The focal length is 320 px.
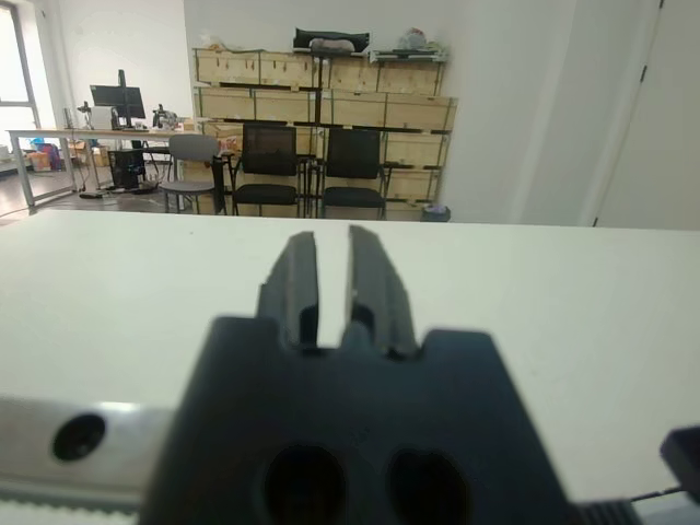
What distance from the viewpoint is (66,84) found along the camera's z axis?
332.7 cm

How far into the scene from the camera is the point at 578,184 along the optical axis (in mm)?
2310

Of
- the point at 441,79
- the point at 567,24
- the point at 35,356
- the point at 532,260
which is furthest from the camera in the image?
the point at 441,79

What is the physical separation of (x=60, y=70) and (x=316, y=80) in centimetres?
283.1

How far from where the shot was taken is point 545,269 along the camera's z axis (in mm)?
464

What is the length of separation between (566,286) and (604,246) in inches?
9.96

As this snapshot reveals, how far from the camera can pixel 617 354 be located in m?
0.29

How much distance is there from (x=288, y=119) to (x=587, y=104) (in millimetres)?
2164

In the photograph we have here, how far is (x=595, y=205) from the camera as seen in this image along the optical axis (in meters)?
2.30

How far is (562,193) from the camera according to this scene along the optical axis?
2.36 meters

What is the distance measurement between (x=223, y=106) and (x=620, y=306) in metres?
2.94

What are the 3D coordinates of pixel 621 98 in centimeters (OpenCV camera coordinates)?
(193.1, -109.7, 208.6)

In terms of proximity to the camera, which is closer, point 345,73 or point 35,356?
point 35,356

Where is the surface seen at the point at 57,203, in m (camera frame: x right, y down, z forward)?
(-2.438, -0.537, 2.853)

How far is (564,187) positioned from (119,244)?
9.179ft

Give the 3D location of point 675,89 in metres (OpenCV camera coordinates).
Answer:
(1.959, -0.996, 1.734)

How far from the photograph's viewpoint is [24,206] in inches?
105.67

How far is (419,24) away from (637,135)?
185.9 centimetres

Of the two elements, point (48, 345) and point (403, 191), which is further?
point (403, 191)

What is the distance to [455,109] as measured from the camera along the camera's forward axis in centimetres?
260.9

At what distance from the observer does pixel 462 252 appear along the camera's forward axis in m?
0.52

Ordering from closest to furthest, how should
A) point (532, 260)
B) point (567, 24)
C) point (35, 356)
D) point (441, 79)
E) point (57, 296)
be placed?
point (35, 356) → point (57, 296) → point (532, 260) → point (567, 24) → point (441, 79)

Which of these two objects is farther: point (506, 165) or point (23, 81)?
point (23, 81)
